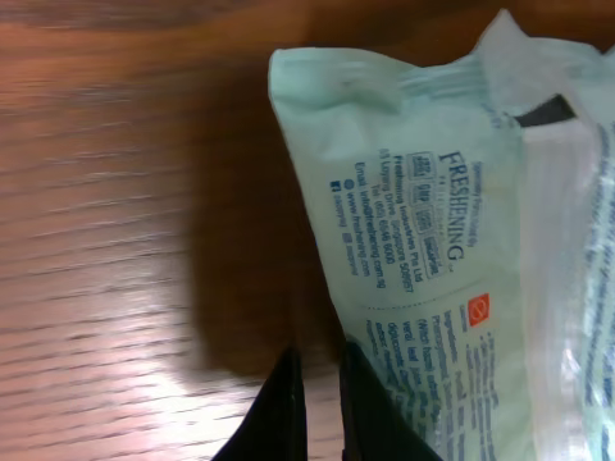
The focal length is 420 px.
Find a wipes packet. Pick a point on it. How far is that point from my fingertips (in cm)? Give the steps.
Where the fingertips would meet: pixel (310, 381), depth ≈ 9.5 cm
Wipes packet: pixel (441, 151), depth ≈ 8.7 cm
Forward = object depth - fingertip depth = 8.7 - 9.5 = -0.8 cm
Right of the fingertips ≈ 2.7 cm
Down from the fingertips ≈ -5.1 cm
Straight-line distance = √(forward² + right² + down²) = √((-0.8)² + 2.7² + (-5.1)²) = 5.8 cm
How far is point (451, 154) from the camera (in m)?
0.087
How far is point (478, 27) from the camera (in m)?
0.087
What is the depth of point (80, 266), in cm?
9.1
